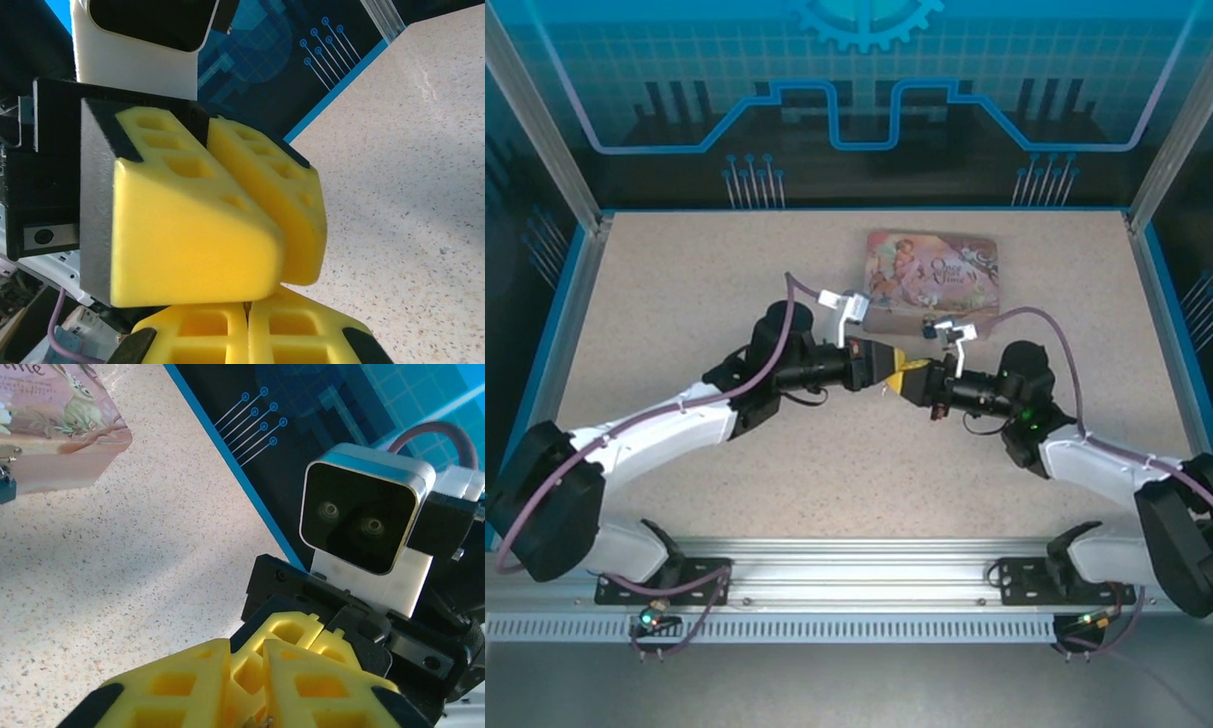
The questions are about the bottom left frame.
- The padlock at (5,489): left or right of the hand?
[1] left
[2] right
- 1
